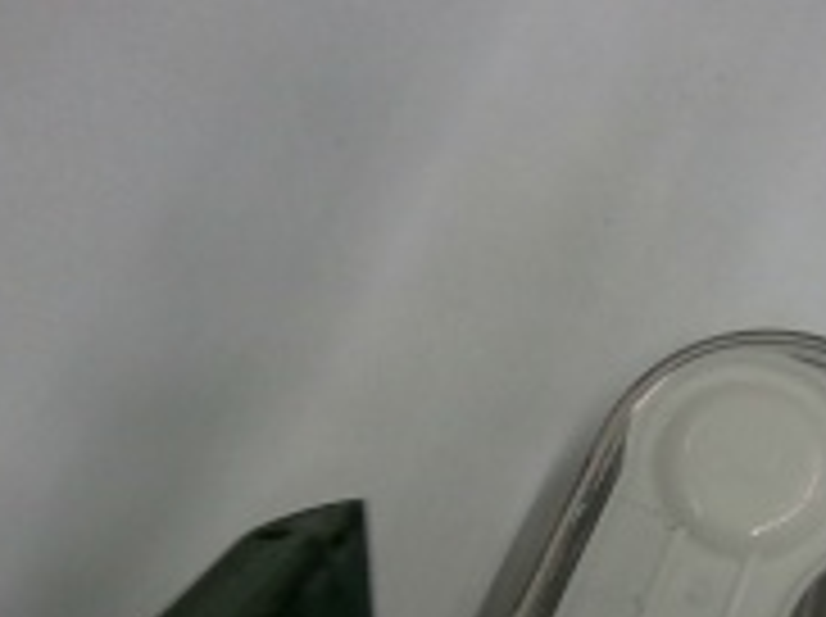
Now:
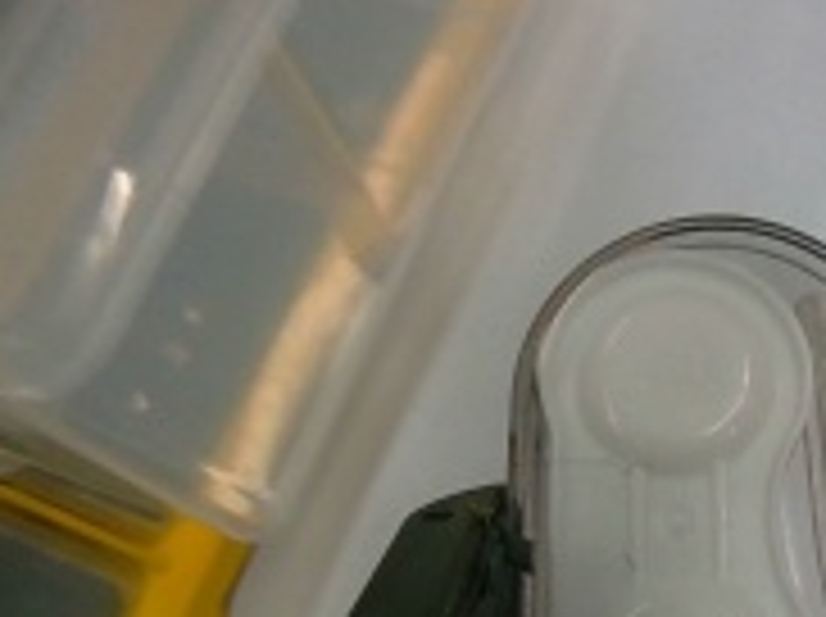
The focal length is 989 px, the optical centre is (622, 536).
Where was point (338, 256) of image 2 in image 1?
out of view
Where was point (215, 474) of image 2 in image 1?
out of view
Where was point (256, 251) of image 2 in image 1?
out of view
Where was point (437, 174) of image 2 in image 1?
out of view
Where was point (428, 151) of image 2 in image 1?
out of view
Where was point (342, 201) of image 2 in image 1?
out of view
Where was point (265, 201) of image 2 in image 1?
out of view
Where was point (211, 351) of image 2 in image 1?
out of view
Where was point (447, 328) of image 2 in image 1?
out of view
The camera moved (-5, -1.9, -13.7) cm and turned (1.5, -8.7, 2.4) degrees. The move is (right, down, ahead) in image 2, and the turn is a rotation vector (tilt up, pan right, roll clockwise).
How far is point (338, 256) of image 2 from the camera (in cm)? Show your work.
Match in image 1: out of view, so can't triangulate
Depth by eye ≈ 28.4 cm
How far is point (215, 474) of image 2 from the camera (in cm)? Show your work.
Match in image 1: out of view, so can't triangulate
Depth by eye ≈ 26.6 cm
